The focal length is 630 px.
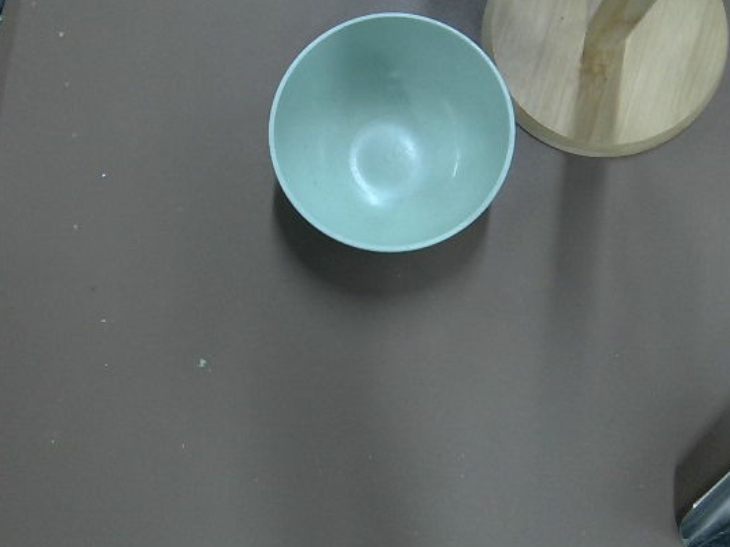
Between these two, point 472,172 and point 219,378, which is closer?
point 472,172

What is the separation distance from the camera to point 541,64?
389mm

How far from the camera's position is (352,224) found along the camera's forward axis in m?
0.37

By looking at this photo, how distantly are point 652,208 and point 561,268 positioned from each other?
68 mm

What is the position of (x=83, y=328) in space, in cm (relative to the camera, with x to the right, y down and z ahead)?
(-17.8, 3.5, 40.2)

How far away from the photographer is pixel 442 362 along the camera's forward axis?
1.269 ft

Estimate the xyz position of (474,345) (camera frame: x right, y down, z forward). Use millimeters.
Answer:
(67, 44, 386)

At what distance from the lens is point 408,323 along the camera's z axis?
0.39m

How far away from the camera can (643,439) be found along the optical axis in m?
0.38

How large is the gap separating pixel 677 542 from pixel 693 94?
0.27m

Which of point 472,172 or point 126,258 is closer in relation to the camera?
point 472,172

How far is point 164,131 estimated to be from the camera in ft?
1.34

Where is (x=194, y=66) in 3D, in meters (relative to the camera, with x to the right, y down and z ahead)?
(-0.112, -0.136, 0.412)

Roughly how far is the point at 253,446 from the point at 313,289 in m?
0.10

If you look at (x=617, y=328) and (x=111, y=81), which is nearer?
(x=617, y=328)

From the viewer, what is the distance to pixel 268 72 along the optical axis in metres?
0.41

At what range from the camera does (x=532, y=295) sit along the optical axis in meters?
0.39

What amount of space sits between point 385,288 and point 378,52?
0.14 m

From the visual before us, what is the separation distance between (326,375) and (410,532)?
10.5 centimetres

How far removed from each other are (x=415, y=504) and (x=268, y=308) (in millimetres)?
148

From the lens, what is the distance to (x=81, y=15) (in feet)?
1.38
